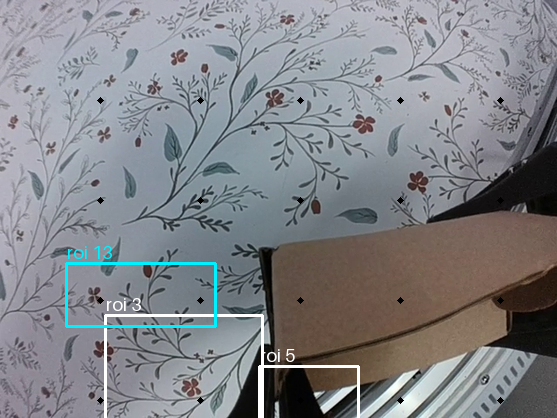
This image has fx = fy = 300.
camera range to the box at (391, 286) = 2.7in
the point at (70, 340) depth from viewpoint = 7.6in
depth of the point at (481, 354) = 7.6in
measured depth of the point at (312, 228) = 8.3in
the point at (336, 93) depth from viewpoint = 8.9in
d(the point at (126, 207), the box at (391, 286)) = 8.0in
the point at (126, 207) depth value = 8.3in
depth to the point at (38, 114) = 8.7in
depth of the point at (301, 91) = 8.9in
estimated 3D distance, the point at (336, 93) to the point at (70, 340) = 12.0in
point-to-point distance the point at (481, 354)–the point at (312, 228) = 7.5in
